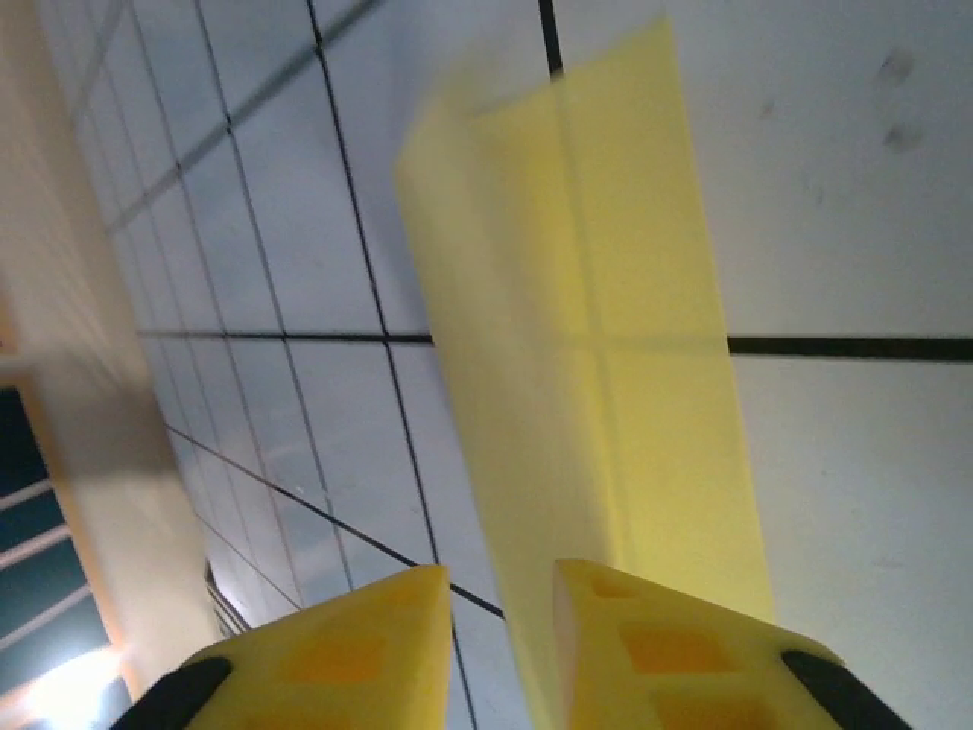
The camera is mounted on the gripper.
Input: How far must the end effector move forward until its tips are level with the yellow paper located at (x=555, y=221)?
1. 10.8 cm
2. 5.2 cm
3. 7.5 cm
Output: 3.
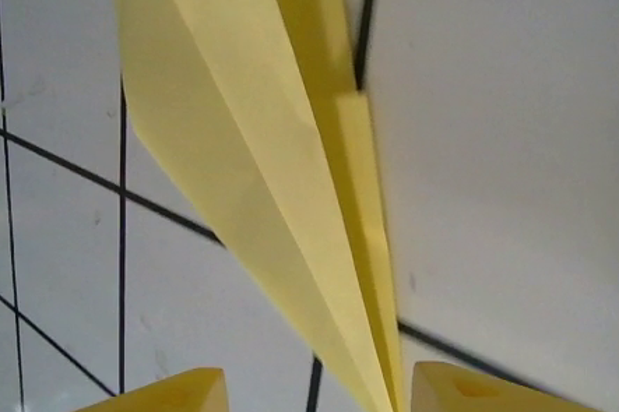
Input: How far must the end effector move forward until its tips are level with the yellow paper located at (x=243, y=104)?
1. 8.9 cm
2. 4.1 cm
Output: 1.
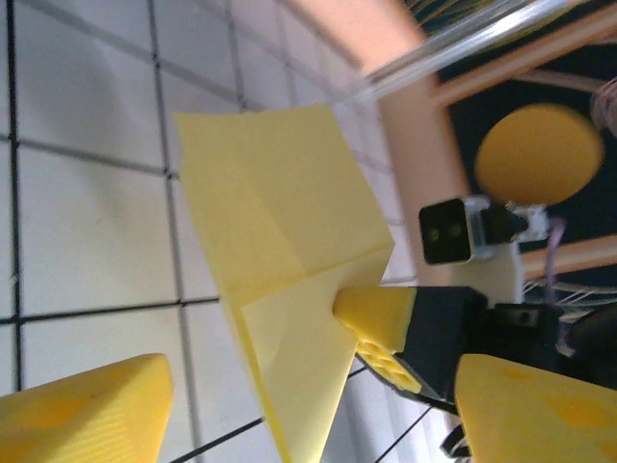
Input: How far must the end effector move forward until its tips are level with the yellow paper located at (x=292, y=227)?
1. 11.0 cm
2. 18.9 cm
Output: 1.
